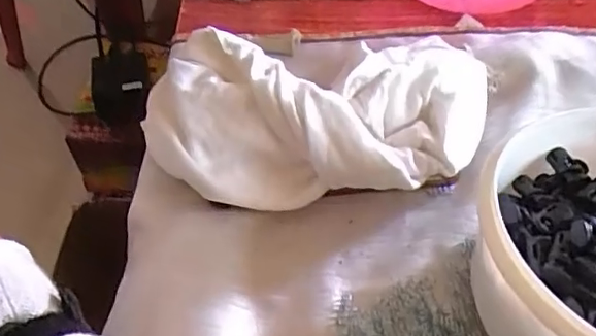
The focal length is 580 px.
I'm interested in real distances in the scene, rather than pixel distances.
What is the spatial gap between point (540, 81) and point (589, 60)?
46mm

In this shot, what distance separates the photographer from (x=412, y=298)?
322mm

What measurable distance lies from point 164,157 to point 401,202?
0.513 ft

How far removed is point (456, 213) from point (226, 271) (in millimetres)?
147

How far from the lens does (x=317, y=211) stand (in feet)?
1.233

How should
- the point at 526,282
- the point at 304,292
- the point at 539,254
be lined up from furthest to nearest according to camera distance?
the point at 304,292 → the point at 539,254 → the point at 526,282

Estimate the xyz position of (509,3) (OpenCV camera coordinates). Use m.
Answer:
(0.184, -0.143, 0.502)

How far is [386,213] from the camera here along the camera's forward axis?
0.374 metres

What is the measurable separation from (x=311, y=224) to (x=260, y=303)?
0.064 m

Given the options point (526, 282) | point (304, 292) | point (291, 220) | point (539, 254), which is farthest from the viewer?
point (291, 220)

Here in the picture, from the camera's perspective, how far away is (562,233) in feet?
0.894

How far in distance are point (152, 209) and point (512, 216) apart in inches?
8.45

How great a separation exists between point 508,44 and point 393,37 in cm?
9.3

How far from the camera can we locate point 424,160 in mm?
352

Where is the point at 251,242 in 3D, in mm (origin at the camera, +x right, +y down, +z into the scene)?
(-29, 46, 357)

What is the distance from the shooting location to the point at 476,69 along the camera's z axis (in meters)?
0.402

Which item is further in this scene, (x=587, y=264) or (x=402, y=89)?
(x=402, y=89)

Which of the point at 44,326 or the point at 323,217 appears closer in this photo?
the point at 44,326

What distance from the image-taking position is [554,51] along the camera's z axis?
1.462ft

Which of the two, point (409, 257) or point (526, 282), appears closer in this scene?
point (526, 282)

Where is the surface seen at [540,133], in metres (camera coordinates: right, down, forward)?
(0.133, -0.019, 0.317)

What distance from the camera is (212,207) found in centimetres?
36.9

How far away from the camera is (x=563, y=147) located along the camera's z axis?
0.325m
